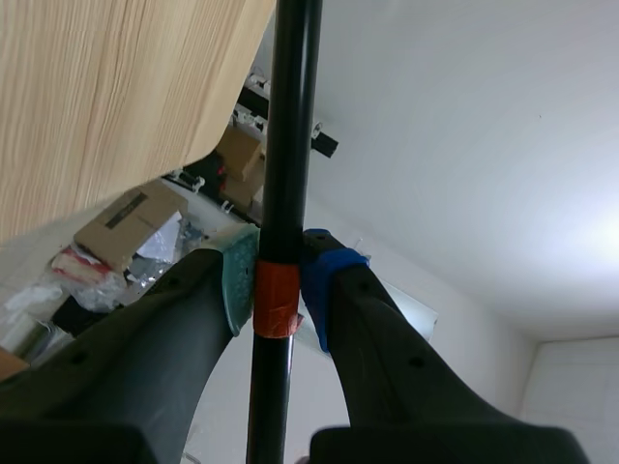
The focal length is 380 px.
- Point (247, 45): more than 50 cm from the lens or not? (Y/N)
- N
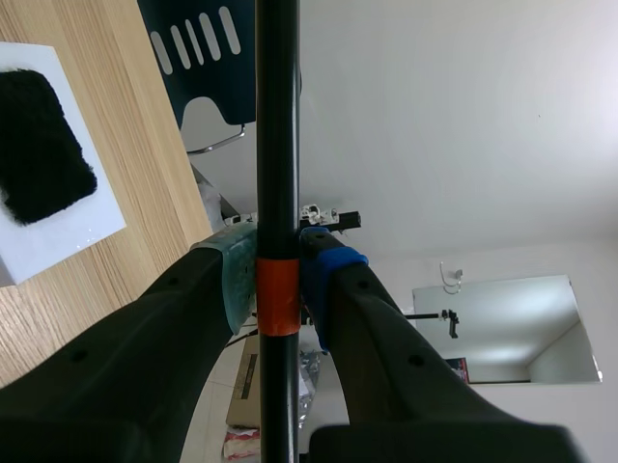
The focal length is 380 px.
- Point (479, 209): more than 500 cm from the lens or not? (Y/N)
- N
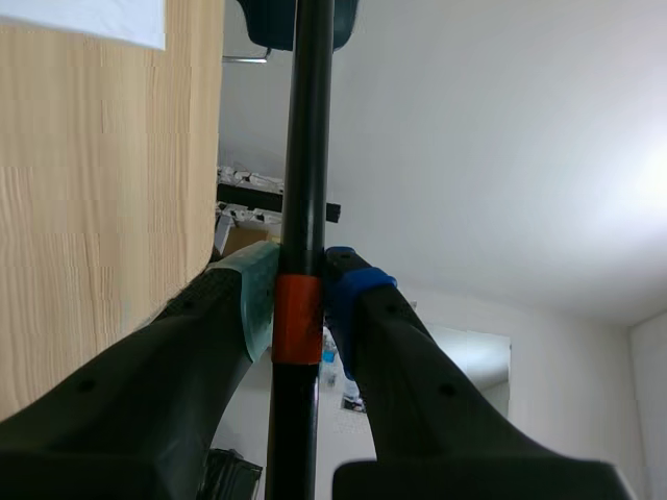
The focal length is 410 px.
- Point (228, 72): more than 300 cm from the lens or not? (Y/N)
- N
